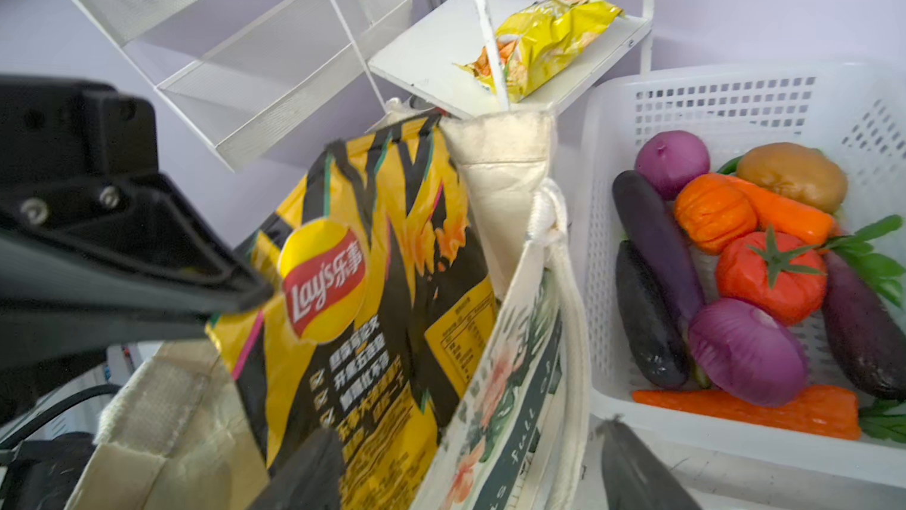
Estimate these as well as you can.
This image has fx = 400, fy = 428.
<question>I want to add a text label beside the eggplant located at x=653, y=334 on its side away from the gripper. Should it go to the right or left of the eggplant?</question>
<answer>right</answer>
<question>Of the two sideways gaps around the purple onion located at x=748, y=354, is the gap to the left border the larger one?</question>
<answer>yes</answer>
